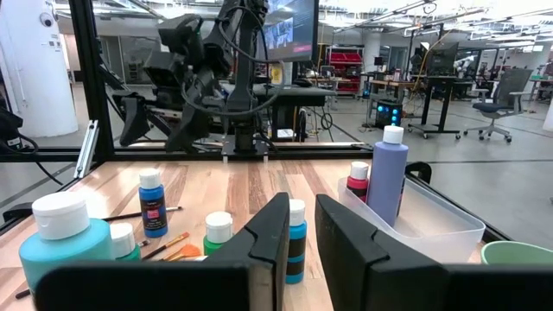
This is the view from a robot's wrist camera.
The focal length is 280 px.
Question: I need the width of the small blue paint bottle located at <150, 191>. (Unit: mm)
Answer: approximately 32 millimeters

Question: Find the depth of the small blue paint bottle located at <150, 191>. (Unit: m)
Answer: approximately 0.402 meters

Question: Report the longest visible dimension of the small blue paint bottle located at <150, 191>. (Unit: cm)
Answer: approximately 10.4 centimeters

